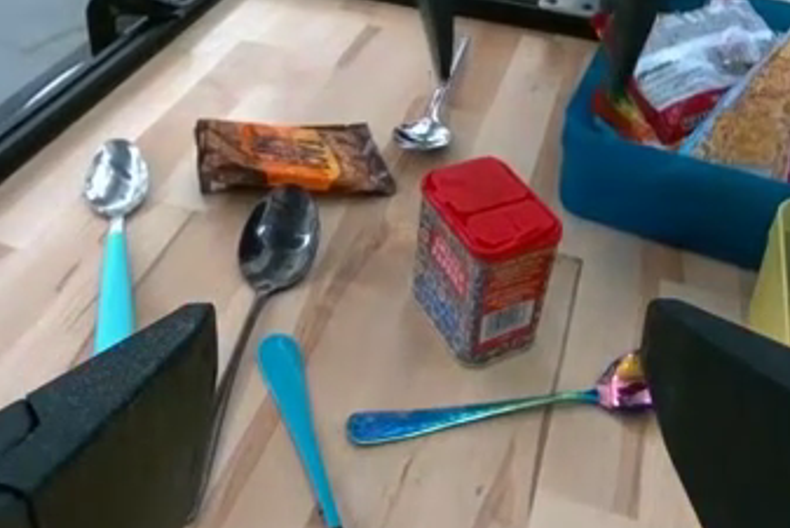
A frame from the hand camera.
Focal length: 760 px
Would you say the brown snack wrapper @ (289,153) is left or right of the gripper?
Left.

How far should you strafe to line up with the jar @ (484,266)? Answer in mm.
Right by 42 millimetres.

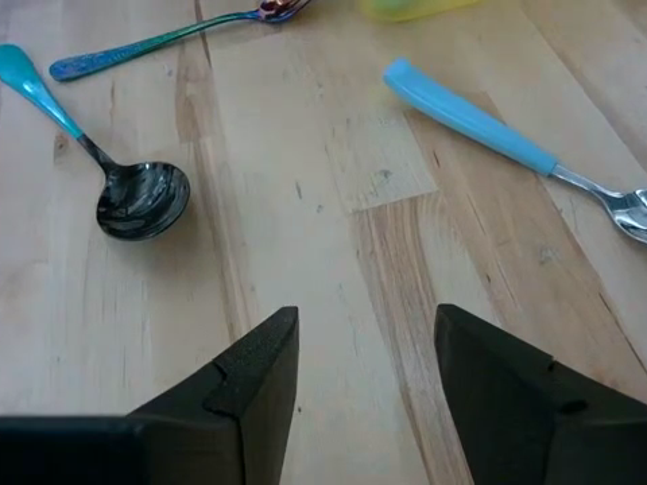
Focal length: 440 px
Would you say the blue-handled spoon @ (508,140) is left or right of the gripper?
Right.

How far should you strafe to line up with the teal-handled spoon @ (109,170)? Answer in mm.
Left by 114 millimetres.

